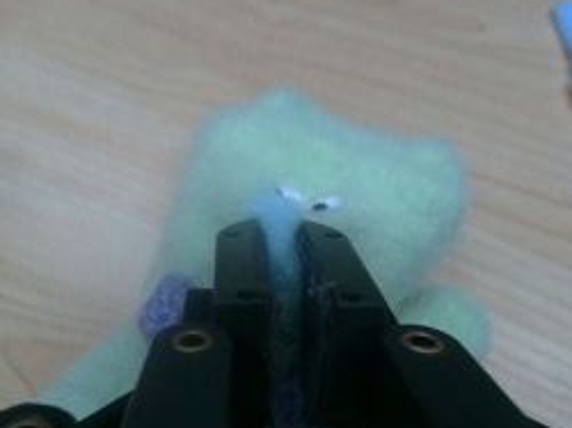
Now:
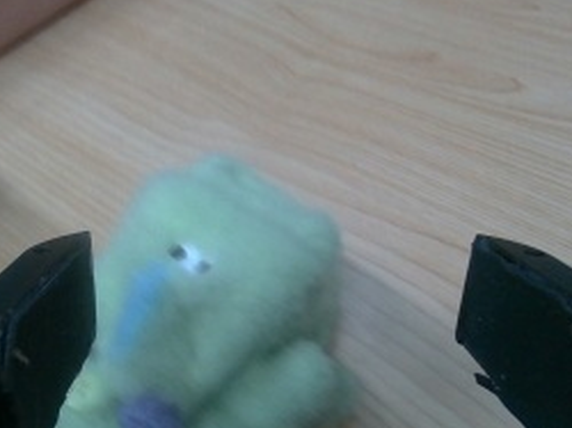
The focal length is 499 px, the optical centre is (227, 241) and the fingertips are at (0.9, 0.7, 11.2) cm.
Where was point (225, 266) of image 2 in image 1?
[354, 207]
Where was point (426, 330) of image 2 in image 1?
[492, 263]
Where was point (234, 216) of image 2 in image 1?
[343, 149]
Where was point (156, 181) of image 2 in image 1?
[218, 118]
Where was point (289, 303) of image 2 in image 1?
[437, 244]
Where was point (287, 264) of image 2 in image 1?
[423, 199]
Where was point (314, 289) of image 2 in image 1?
[454, 225]
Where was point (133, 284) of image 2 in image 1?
[265, 229]
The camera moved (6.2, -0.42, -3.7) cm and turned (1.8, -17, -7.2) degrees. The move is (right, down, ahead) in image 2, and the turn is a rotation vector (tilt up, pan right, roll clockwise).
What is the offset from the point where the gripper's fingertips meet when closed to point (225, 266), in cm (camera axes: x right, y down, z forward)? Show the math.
Match in image 1: (354, 207)
Lens distortion: small
With the camera's turn undone = (354, 207) rotated by (-1.8, 17, 7.2) degrees = (532, 248)
Parallax in x = 532 - 225 = 307 px
Pixels from centre = 532 - 227 = 305 px
Depth = (focal length * move right - pixels from centre * move ahead) / parallax = (499 * 6.2 - 305 * (-3.7)) / 307 = (3093.8 - (-1128.5)) / 307 = 4222.3 / 307 = 13.8 cm
Right of the camera = (x - centre x) * depth / focal length = (225 - 227) * 13.8 / 499 = -0.1 cm
Down from the camera = (y - centre y) * depth / focal length = (266 - 241) * 13.8 / 499 = 0.7 cm
From the fingertips = (right, down, depth) - fingertips = (-0.1, 0.7, 13.8) - (0.9, 0.7, 11.2) = (-1.0, 0.0, 2.6) cm
Between the fingers? no
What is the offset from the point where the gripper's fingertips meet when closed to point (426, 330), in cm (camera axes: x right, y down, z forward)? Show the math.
Match in image 1: (492, 263)
Lens distortion: small
With the camera's turn undone = (492, 263) rotated by (-1.8, 17, 7.2) degrees = (719, 338)
Parallax in x = 719 - 426 = 293 px
Pixels from centre = 719 - 227 = 492 px
Depth = (focal length * move right - pixels from centre * move ahead) / parallax = (499 * 6.2 - 492 * (-3.7)) / 293 = (3093.8 - (-1820.4)) / 293 = 4914.2 / 293 = 16.8 cm
Right of the camera = (x - centre x) * depth / focal length = (426 - 227) * 16.8 / 499 = 6.7 cm
Down from the camera = (y - centre y) * depth / focal length = (330 - 241) * 16.8 / 499 = 3.0 cm
From the fingertips = (right, down, depth) - fingertips = (6.7, 3.0, 16.8) - (0.9, 0.7, 11.2) = (5.8, 2.3, 5.6) cm
Between the fingers? no
